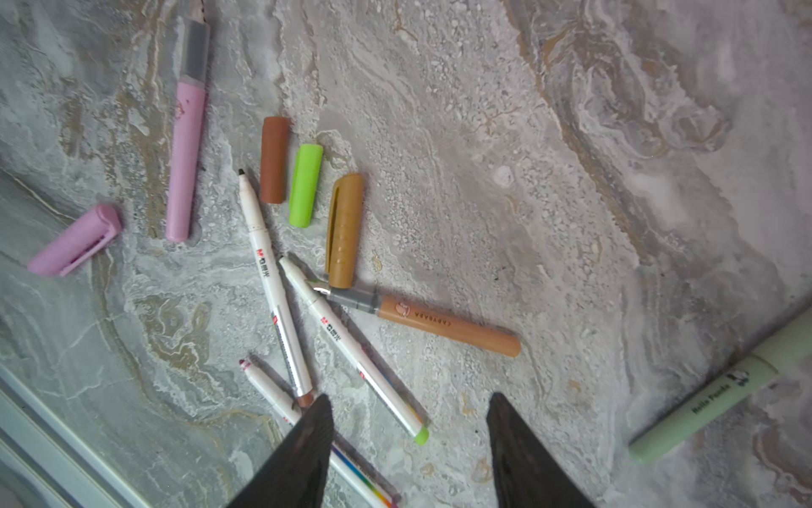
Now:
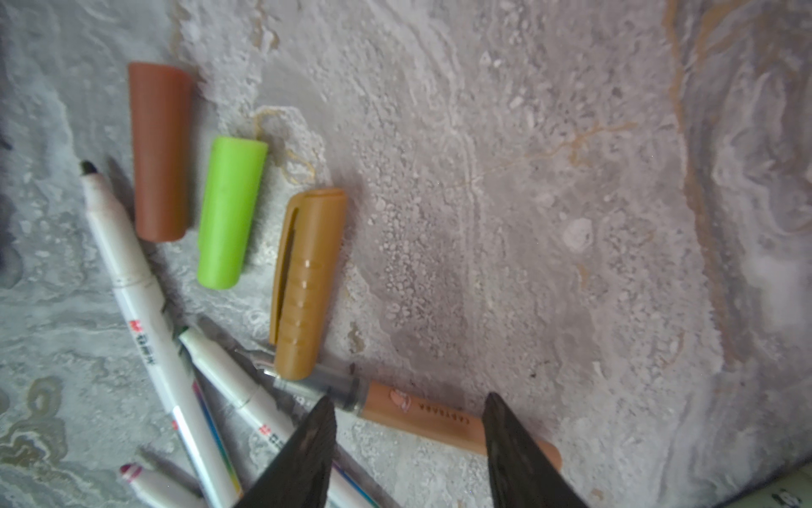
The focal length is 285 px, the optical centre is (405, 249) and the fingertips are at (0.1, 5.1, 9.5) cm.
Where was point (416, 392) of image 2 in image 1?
[418, 298]
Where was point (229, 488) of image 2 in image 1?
[305, 375]
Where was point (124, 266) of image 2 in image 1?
[253, 219]
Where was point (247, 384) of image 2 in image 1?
[314, 292]
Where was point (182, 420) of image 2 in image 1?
[279, 317]
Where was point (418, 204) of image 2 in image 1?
[404, 170]
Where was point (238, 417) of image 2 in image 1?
[309, 311]
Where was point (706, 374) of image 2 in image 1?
[629, 269]
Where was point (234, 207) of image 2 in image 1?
[307, 180]
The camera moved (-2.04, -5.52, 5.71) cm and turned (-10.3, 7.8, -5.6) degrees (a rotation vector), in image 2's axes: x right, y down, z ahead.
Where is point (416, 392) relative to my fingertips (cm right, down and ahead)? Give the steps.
Match in image 1: (418, 298)
Lens distortion: small
Corrected for the turn = (418, 298) rotated by (10.3, -7.8, 5.6) degrees = (377, 246)
Disparity in y = 246 - 392 = -146 px
Pixels from centre = 246 - 249 = -3 px
Depth = (focal length * move down - pixels from centre * move ahead) / disparity = (285 * (-5.52) - (-3) * 5.71) / (-146) = (-1573.2 - (-17.13)) / (-146) = -1556.07 / (-146) = 10.7 cm
Right of the camera: about 0.4 cm
Down from the camera: about 5.0 cm
From the fingertips = (right, down, depth) - fingertips = (0.4, 5.0, 10.7) - (0.1, 5.1, 9.5) = (0.3, -0.1, 1.2) cm
Between the fingers? maybe
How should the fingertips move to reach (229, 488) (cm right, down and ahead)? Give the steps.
Match in image 1: (305, 375)
Lens distortion: small
Corrected for the turn = (305, 375) rotated by (10.3, -7.8, 5.6) degrees = (257, 311)
Disparity in y = 311 - 488 = -177 px
Pixels from centre = 311 - 249 = 62 px
Depth = (focal length * move down - pixels from centre * move ahead) / disparity = (285 * (-5.52) - 62 * 5.71) / (-177) = (-1573.2 - 354.02) / (-177) = -1927.22 / (-177) = 10.9 cm
Right of the camera: about -6.8 cm
Down from the camera: about 8.6 cm
From the fingertips = (right, down, depth) - fingertips = (-6.8, 8.6, 10.9) - (0.1, 5.1, 9.5) = (-6.9, 3.5, 1.4) cm
Between the fingers? no
